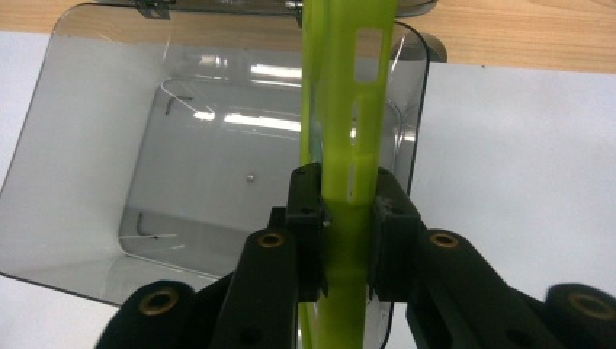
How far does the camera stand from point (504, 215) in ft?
0.75

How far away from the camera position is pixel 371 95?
7.5 centimetres

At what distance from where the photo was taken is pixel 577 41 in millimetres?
252

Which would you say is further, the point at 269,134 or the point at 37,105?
the point at 269,134

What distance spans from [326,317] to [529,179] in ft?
0.70

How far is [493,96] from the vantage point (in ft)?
0.80

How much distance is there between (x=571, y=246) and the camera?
218 millimetres

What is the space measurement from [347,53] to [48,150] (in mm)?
223

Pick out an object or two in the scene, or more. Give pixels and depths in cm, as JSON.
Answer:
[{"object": "bin floor", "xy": [240, 175], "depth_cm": 26.7}, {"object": "strip", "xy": [349, 146], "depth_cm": 7.8}]

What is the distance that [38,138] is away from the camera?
0.648 ft

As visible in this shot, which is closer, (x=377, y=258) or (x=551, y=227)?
(x=377, y=258)

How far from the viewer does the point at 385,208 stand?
0.08m

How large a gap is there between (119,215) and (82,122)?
91 millimetres

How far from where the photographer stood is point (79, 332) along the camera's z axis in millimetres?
269

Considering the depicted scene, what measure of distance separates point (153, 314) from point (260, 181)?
21.0cm

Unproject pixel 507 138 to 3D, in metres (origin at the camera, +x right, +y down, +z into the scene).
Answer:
(0.151, -0.026, 0.237)

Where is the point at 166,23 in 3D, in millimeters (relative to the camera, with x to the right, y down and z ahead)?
(-94, -100, 209)

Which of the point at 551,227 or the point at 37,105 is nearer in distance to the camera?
the point at 37,105
